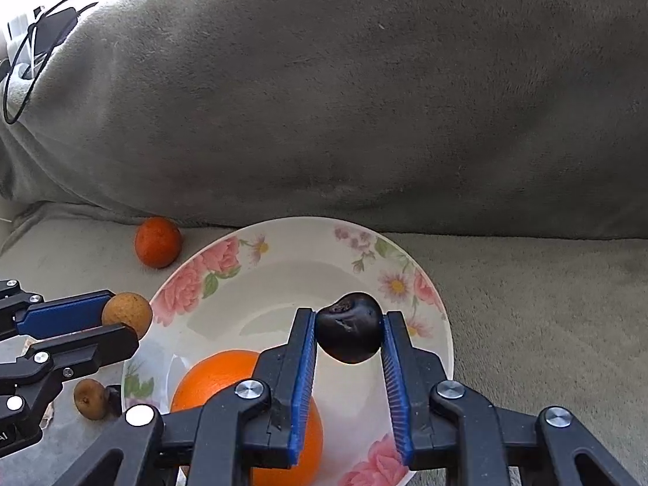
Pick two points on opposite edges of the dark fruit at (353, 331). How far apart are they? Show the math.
True span ~ 2.2 cm
Edge pixels: (335, 302), (369, 358)
Span in the image = sqrt((369 - 335)**2 + (358 - 302)**2) = 66 px
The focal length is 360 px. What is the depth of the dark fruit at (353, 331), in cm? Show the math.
Depth = focal length * true span / span in the image = 360 * 2.2 / 66 = 12.0 cm
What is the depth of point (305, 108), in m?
0.186
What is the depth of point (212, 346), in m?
0.198
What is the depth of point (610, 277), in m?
0.176
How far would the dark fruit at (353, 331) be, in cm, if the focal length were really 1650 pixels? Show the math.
Depth = focal length * true span / span in the image = 1650 * 2.2 / 66 = 55.0 cm
